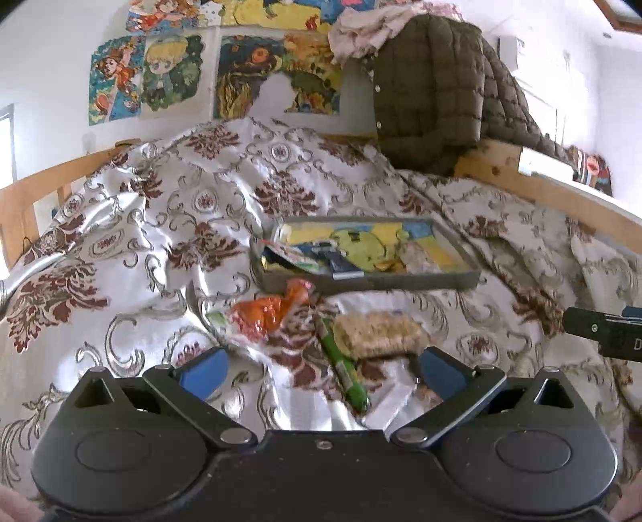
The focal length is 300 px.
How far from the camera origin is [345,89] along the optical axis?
111.3 cm

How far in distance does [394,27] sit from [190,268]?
40.03 inches

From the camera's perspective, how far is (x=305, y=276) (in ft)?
1.392

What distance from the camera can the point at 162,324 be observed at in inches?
10.95

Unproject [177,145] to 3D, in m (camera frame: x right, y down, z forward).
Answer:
(-0.442, -0.394, 0.758)

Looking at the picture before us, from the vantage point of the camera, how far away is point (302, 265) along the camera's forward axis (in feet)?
1.449

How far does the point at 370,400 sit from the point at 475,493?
26.0 cm

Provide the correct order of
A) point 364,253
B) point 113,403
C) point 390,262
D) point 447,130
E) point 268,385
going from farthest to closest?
point 447,130
point 364,253
point 390,262
point 268,385
point 113,403

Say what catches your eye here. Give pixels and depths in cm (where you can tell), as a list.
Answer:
- tray (369,281): 43.5 cm
- bed (153,225)
- orange packet (269,313): 35.2 cm

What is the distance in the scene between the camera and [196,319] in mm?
323

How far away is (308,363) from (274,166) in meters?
0.582

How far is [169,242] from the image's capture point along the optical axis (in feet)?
1.686

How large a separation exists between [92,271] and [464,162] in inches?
37.44

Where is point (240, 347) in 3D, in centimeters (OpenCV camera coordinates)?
(-8.5, 7.2, 29.0)

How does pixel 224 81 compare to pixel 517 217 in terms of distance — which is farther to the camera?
pixel 224 81

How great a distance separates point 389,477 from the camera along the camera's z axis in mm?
47

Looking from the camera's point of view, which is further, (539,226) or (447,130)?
(447,130)

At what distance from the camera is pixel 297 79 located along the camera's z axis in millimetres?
1039
